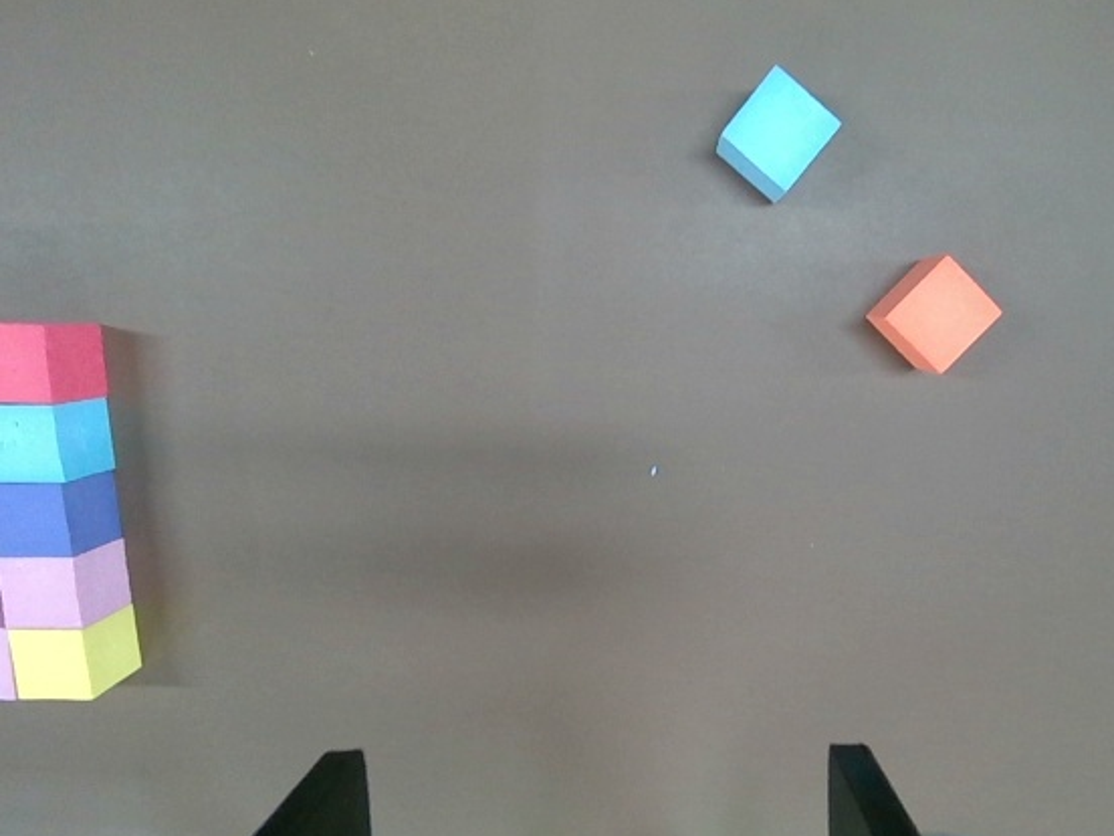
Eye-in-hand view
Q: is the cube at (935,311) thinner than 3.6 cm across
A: no
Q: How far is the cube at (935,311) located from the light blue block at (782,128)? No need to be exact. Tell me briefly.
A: It comes to 17 cm.
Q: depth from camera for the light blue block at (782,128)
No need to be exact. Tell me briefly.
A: 54 cm.
